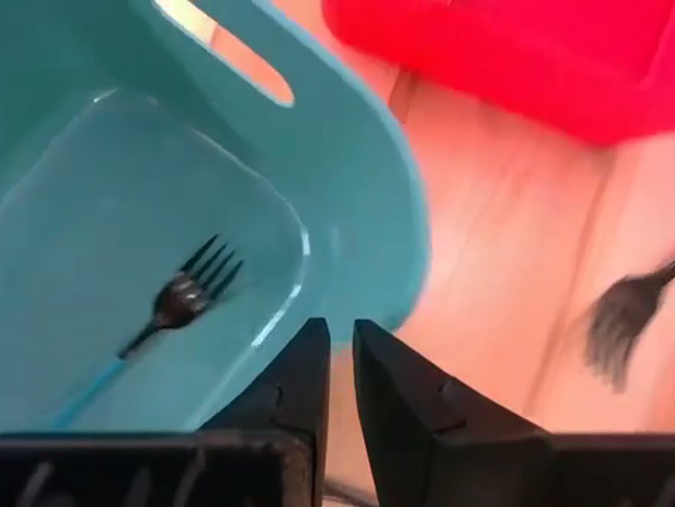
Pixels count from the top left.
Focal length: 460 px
<question>With columns numbered from the left edge, is the column shift that would bring the teal bin @ (66, 145) to the centre positive or negative?
(A) positive
(B) negative</question>
<answer>A</answer>
<question>If the camera had to dodge the blue-handled fork @ (626, 307), which way should it dodge, left or right?
(A) left
(B) right</question>
<answer>A</answer>
<question>If you covered the right half of this photo with your hand, would most of the teal bin @ (66, 145) still be visible?
(A) yes
(B) no</question>
<answer>A</answer>
